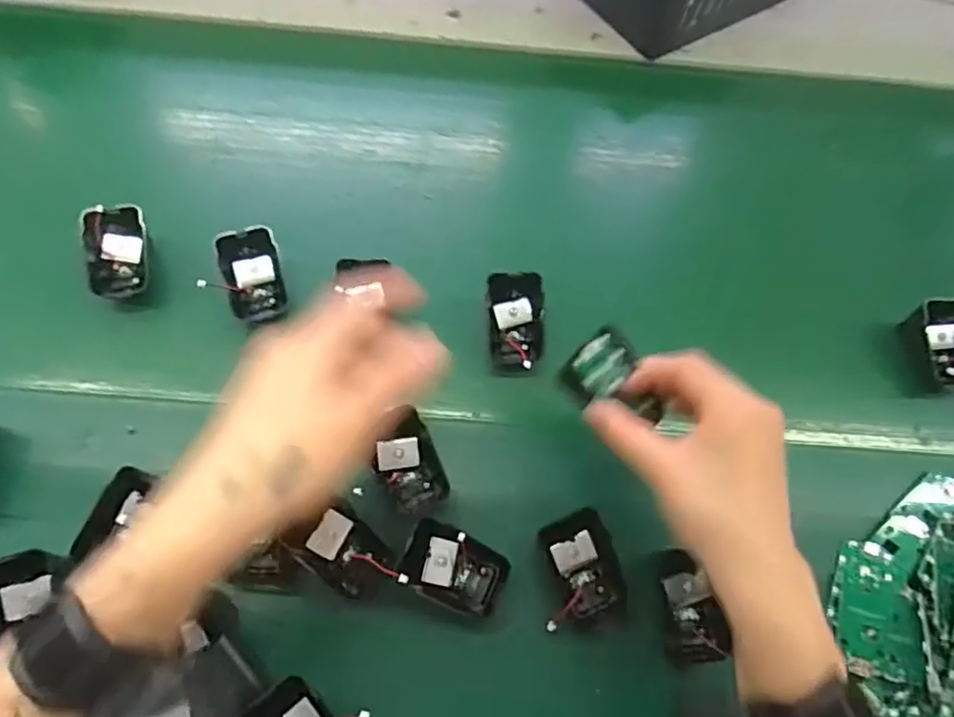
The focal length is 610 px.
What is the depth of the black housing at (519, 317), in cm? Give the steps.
Edges: (514, 272), (517, 374)
Real size ~ 7.7 cm
Apparent size = sqrt((517 - 514)**2 + (374 - 272)**2) = 102 px
Distance = focal length * real size / apparent size = 610 * 7.7 / 102 = 46.0 cm
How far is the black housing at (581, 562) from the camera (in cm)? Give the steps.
Edges: (581, 508), (581, 629)
Real size ~ 7.6 cm
Apparent size = 629 - 508 = 121 px
Distance = focal length * real size / apparent size = 610 * 7.6 / 121 = 38.3 cm
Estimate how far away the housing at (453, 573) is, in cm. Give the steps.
Edges: (407, 544), (501, 590)
Real size ~ 6.7 cm
Apparent size = sqrt((501 - 407)**2 + (590 - 544)**2) = 105 px
Distance = focal length * real size / apparent size = 610 * 6.7 / 105 = 38.9 cm
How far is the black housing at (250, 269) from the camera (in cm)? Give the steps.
Edges: (242, 230), (263, 324)
Real size ~ 7.5 cm
Apparent size = sqrt((263 - 242)**2 + (324 - 230)**2) = 96 px
Distance = focal length * real size / apparent size = 610 * 7.5 / 96 = 47.7 cm
